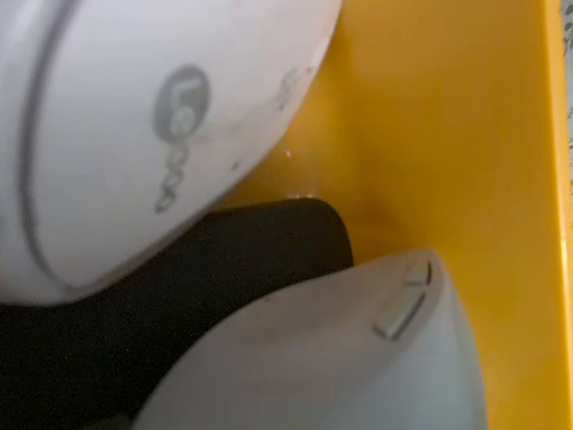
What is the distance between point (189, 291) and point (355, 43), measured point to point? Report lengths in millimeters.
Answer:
64
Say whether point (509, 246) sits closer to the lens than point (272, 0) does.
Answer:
No
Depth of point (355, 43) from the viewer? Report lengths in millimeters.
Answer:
125
